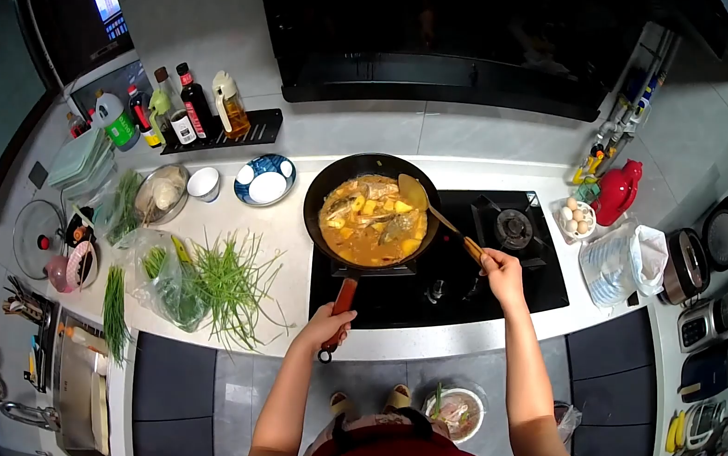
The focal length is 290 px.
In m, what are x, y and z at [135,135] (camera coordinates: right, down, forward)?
(-0.965, -0.371, 0.869)

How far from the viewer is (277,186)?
0.88m

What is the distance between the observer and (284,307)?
71.2cm

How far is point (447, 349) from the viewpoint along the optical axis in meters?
0.66

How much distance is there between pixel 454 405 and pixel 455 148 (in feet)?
3.46

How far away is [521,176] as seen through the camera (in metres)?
0.93

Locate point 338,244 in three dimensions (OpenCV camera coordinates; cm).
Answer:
(-6.2, 4.1, 69.1)

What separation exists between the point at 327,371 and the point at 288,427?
102.2 centimetres

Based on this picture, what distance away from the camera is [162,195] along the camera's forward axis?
0.84 m

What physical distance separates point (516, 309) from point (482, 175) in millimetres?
620

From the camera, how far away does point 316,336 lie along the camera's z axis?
0.46 m

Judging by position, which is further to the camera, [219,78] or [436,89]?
[436,89]

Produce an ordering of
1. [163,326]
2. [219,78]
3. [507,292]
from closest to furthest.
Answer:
1. [507,292]
2. [219,78]
3. [163,326]

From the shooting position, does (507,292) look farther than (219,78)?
No

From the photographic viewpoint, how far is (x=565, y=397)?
1085 millimetres

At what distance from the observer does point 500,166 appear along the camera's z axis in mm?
914

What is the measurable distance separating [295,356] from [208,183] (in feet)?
2.13

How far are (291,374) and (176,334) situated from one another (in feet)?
1.58

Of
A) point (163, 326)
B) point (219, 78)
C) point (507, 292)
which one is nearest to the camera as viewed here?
point (507, 292)

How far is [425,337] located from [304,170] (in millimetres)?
654

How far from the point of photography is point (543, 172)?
37.31 inches

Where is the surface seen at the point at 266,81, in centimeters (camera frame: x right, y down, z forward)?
(-26.4, -39.1, 66.3)
